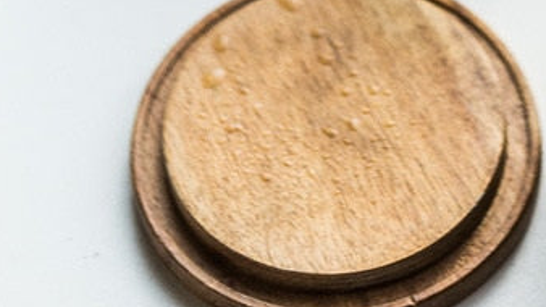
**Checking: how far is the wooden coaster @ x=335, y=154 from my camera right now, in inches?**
Approximately 23.2in.

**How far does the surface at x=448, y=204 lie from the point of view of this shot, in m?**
It's roughly 0.581m from the lens.

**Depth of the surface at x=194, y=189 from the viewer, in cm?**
Looks like 58.2cm.

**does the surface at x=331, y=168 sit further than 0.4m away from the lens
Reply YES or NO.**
YES

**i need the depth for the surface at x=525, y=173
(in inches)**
Depth: 23.3in.

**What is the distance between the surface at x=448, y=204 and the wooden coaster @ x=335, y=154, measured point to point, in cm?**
Best guess: 2.7cm.

